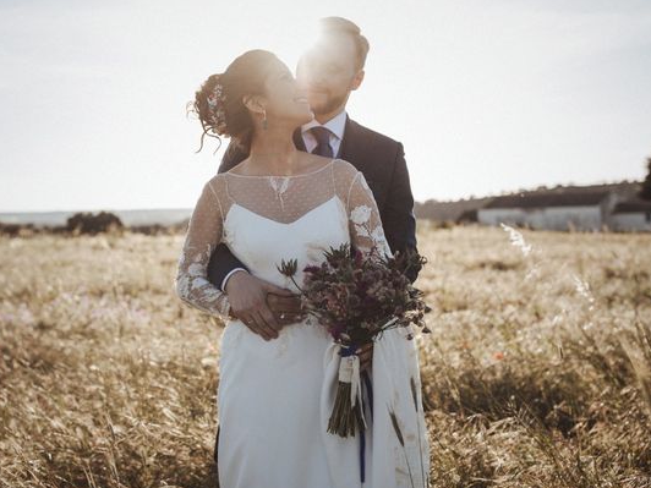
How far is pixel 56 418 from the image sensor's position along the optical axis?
4262mm

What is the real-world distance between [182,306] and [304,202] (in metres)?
5.85

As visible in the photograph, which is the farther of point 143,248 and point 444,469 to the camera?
point 143,248

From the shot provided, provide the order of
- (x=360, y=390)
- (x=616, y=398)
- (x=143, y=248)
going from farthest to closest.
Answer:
(x=143, y=248) > (x=616, y=398) > (x=360, y=390)

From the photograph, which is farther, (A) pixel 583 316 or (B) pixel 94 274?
(B) pixel 94 274

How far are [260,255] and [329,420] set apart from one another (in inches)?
34.6

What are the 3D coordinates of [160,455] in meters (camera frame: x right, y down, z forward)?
(-1.05, 1.35, 3.95)

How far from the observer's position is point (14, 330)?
279 inches

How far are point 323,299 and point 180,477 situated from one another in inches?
76.2

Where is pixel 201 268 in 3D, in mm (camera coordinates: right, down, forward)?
(-673, 132, 3329)

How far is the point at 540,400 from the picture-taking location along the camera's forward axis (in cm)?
470

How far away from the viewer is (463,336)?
6.20 meters

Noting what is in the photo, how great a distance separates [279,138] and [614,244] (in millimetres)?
17833

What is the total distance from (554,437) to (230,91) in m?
3.01

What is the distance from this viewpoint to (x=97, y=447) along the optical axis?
3877mm

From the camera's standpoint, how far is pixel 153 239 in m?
19.4

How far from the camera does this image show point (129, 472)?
3.79 meters

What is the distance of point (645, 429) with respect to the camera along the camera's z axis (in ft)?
13.2

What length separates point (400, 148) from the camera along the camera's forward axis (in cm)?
395

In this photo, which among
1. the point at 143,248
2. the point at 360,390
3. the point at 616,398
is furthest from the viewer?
the point at 143,248

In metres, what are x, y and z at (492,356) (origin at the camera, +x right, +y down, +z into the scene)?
(1.46, 0.98, 5.46)

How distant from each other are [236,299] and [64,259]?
12.3 metres

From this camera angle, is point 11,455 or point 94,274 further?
point 94,274
